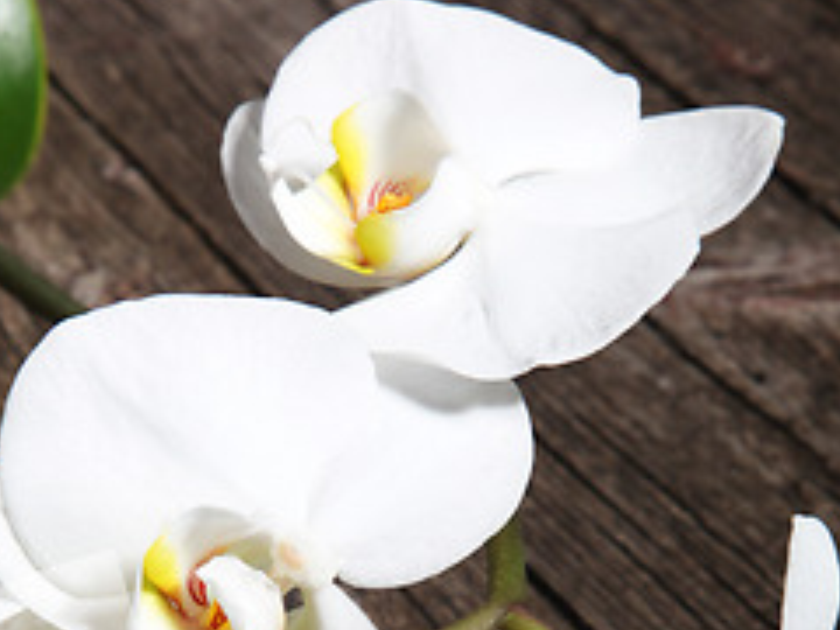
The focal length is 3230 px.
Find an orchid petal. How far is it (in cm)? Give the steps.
Location: (460, 85)
Edge pixels: (288, 57), (635, 113)
Span in pixels = √((635 - 288)² + (113 - 57)²) = 351 px
Real span ≈ 6.0 cm
Depth = focal length × real span / span in pixels = 3230 × 6.0 / 351 = 55.2 cm
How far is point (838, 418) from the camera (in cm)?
70.7
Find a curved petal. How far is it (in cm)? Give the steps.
Location: (173, 425)
Edge pixels: (1, 488), (362, 351)
Span in pixels = √((362 - 1)² + (488 - 351)²) = 386 px
Real span ≈ 6.0 cm
Depth = focal length × real span / span in pixels = 3230 × 6.0 / 386 = 50.2 cm
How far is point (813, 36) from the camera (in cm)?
81.2
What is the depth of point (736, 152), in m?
0.539
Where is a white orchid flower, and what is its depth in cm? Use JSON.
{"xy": [232, 474], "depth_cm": 50.6}
